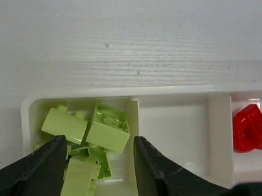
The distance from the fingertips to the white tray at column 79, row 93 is five centimetres.
